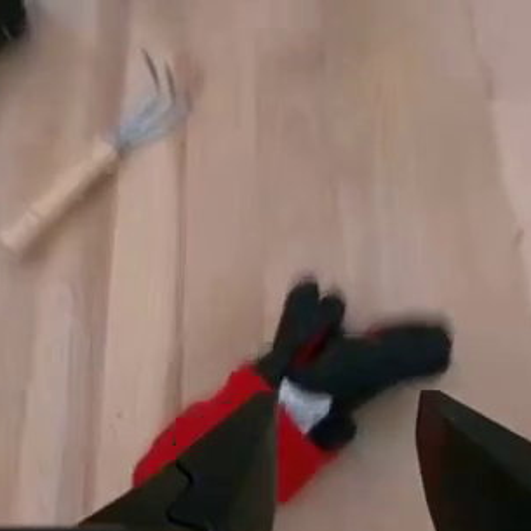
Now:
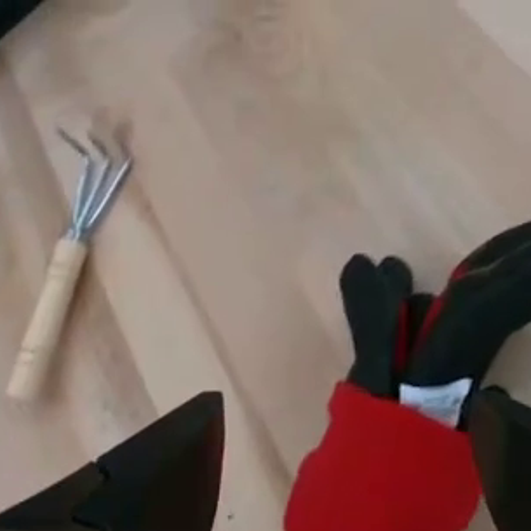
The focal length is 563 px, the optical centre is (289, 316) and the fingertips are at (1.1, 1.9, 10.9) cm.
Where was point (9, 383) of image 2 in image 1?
[4, 231]
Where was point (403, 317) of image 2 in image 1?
[315, 340]
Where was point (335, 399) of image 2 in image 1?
[237, 373]
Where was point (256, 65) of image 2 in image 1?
[323, 89]
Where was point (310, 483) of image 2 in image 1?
[186, 417]
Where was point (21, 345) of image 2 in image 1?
[30, 206]
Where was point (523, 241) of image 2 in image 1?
[407, 335]
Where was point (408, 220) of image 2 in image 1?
[366, 264]
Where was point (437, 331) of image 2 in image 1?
[327, 363]
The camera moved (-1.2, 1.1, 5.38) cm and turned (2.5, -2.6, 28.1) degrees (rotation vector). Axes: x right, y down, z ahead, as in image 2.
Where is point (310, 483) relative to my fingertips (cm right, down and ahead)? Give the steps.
Match in image 1: (186, 417)
Lens distortion: small
With the camera's turn undone = (186, 417) rotated by (-2.5, 2.6, -28.1) degrees = (276, 472)
Parallax in x = 276 − 310 = -34 px
Pixels from centre = 276 − 289 = -13 px
Depth = (focal length × move right − pixels from centre × move ahead) ÷ parallax = (563 × (-1.2) − (-13) × 5.38) ÷ (-34) = (-675.6 − (-69.94)) ÷ (-34) = -605.66 ÷ (-34) = 17.8 cm
Right of the camera = (x − centre x) × depth ÷ focal length = (310 − 289) × 17.8 ÷ 563 = 0.7 cm
Down from the camera = (y − centre y) × depth ÷ focal length = (483 − 316) × 17.8 ÷ 563 = 5.3 cm
Offset = (right, down, depth) − fingertips = (0.7, 5.3, 17.8) − (1.1, 1.9, 10.9) = (-0.4, 3.4, 6.9) cm
Between the fingers? no
